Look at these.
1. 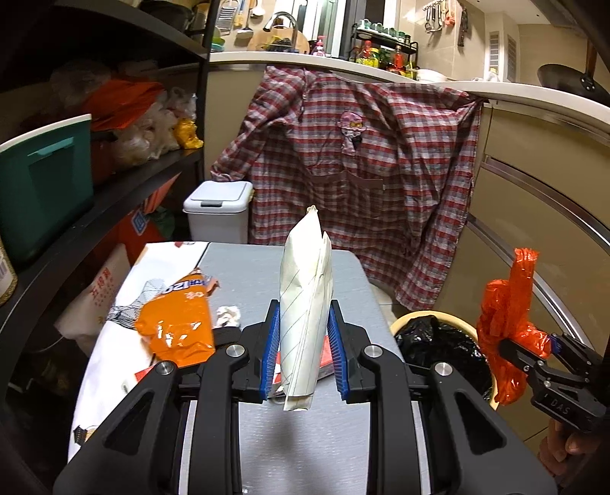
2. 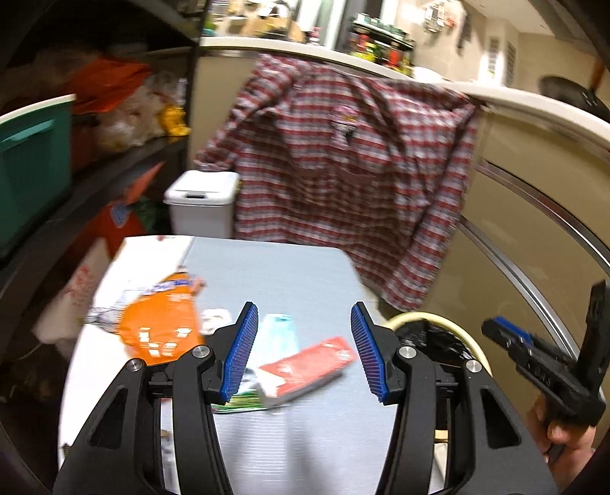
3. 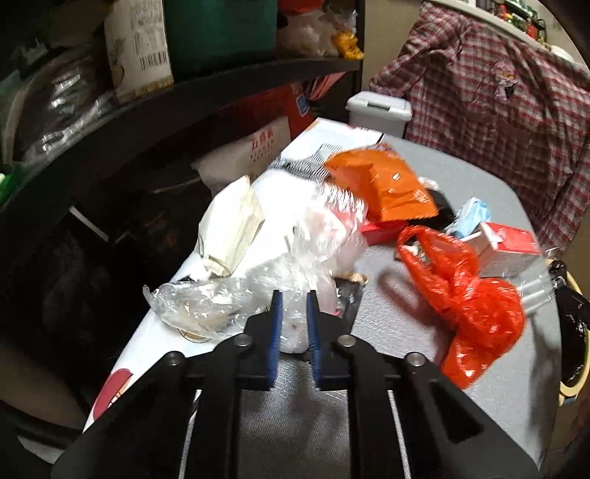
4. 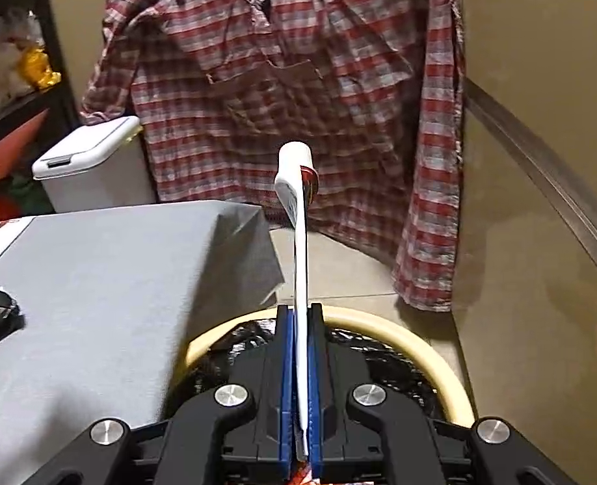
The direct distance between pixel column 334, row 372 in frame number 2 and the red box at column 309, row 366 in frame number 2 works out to 3.7 cm.
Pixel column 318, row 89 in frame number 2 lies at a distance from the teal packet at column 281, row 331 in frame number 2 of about 74.2 cm.
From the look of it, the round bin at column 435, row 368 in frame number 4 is 31.4 cm from the camera.
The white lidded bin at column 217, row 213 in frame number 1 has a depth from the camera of 62.3 cm.
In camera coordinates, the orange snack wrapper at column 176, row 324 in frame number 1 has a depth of 25.7 cm.
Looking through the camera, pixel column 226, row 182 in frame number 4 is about 96.9 cm away.
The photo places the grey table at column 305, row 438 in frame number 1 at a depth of 20.3 cm.
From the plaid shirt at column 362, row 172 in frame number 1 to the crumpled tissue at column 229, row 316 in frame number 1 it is 62.9 cm.
